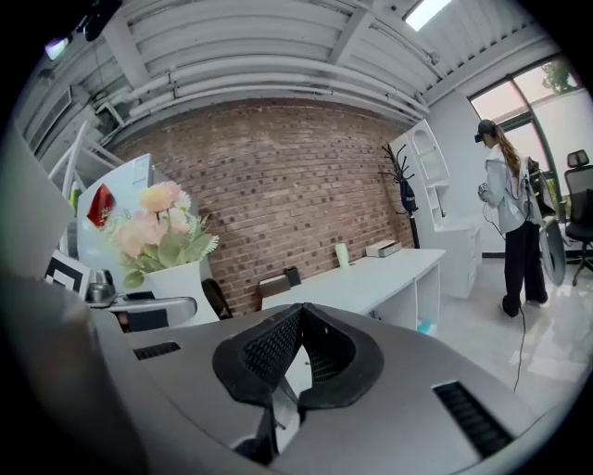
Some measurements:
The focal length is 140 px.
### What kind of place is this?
An indoor room, like an office.

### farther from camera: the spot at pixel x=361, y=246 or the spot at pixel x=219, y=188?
the spot at pixel x=361, y=246

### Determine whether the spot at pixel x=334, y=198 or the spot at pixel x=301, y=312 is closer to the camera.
the spot at pixel x=301, y=312

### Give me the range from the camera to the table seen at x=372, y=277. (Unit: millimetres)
approximately 777 millimetres

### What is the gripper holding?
Nothing that can be seen.

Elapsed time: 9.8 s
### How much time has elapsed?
The elapsed time is 9.8 seconds.

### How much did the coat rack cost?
Can't tell from the photo.

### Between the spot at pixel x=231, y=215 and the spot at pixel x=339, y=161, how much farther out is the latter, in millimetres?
approximately 273 millimetres

